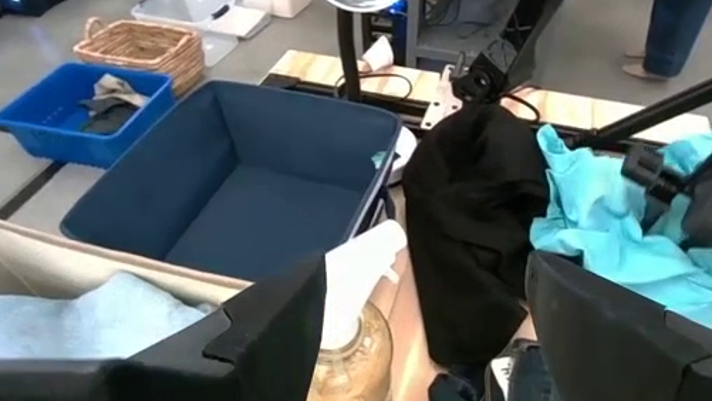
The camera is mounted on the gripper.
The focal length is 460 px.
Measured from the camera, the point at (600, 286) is 81 mm away.
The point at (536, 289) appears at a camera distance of 98 mm.
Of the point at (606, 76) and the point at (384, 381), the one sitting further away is the point at (606, 76).
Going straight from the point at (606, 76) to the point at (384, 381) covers 2443 mm.
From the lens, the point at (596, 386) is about 76 mm away.
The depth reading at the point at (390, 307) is 549 mm.
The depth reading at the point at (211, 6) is 2501 mm.
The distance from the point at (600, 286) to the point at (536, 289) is 18 mm.
